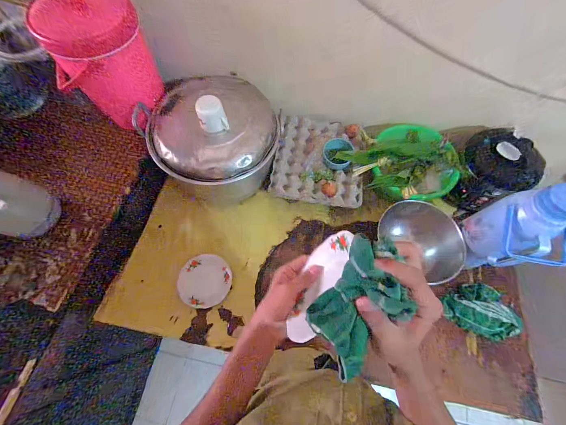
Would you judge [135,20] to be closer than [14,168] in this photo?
Yes

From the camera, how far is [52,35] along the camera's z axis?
0.555 m

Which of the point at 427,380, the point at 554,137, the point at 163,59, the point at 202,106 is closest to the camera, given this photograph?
the point at 427,380

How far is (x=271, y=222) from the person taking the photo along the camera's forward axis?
866 mm

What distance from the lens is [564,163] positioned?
1.403 metres

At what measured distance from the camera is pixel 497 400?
0.677 metres

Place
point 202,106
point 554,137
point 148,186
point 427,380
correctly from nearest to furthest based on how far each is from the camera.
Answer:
1. point 427,380
2. point 202,106
3. point 148,186
4. point 554,137

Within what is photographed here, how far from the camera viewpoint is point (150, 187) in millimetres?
875

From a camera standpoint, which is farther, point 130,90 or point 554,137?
point 554,137

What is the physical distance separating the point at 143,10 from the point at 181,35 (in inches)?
3.92

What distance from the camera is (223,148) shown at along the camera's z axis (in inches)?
26.70

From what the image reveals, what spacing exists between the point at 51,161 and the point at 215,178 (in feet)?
2.033

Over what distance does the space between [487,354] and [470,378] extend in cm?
8.3

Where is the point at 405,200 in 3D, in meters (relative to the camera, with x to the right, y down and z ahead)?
(0.363, -0.034, 0.746)

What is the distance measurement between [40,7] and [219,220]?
2.081 ft

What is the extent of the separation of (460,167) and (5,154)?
1370 mm

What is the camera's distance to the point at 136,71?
68.2cm

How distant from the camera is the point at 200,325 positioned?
0.719 metres

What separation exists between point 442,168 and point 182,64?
856mm

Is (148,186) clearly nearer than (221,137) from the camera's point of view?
No

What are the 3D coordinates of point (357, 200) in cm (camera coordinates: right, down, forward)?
(24.3, -4.0, 81.5)

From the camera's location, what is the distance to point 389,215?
0.819 meters

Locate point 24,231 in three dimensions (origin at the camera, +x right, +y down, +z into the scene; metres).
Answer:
(-0.629, 0.047, 0.611)
